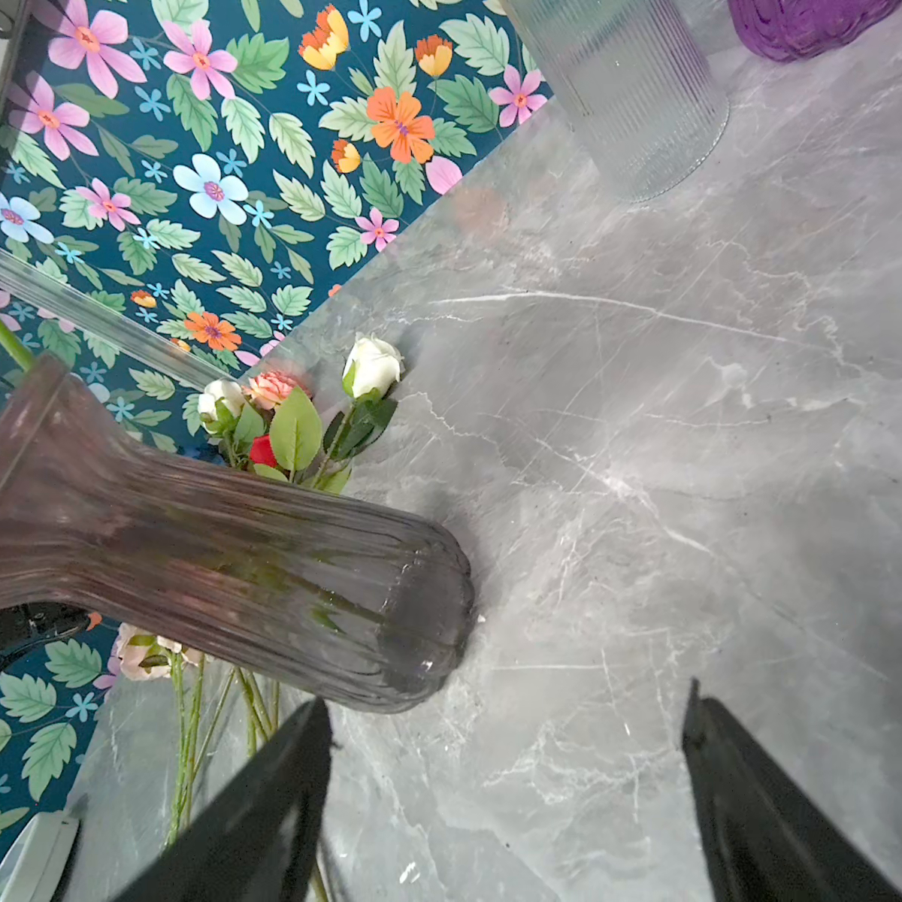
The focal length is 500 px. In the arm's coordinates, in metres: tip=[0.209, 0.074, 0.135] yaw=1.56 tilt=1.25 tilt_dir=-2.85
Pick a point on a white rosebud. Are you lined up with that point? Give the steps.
White rosebud: pixel (373, 358)
Spot straight below the gripper: (753, 782)
Offset right in the picture ~ -0.215 m
Offset up in the picture ~ 0.303 m
Picture right, in the arm's axes = (cos(yaw), sin(yaw)) = (cos(1.56), sin(1.56)) = (0.011, 1.000)
Picture up, in the arm's axes = (-sin(yaw), cos(yaw)) = (-1.000, 0.011)
Move = offset right * picture right + offset up * picture up = -0.215 * (0.011, 1.000) + 0.303 * (-1.000, 0.011) = (-0.305, -0.212) m
Goal = tip + move = (0.209, 0.074) + (-0.305, -0.212) = (-0.096, -0.138) m
Distance to move = sqrt((-0.305)**2 + (-0.212)**2) = 0.371 m
Lined up (within 0.02 m)? 0.371 >= 0.02, so no
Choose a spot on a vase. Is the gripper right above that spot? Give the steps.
Vase: pixel (318, 587)
Spot straight below the gripper: (753, 782)
Offset right in the picture ~ -0.143 m
Offset up in the picture ~ 0.075 m
Picture right, in the arm's axes = (cos(yaw), sin(yaw)) = (cos(1.56), sin(1.56)) = (0.011, 1.000)
Picture up, in the arm's axes = (-sin(yaw), cos(yaw)) = (-1.000, 0.011)
Move = offset right * picture right + offset up * picture up = -0.143 * (0.011, 1.000) + 0.075 * (-1.000, 0.011) = (-0.077, -0.142) m
Goal = tip + move = (0.209, 0.074) + (-0.077, -0.142) = (0.132, -0.068) m
Distance to move = sqrt((-0.077)**2 + (-0.142)**2) = 0.162 m
Lined up (within 0.02 m)? 0.162 >= 0.02, so no
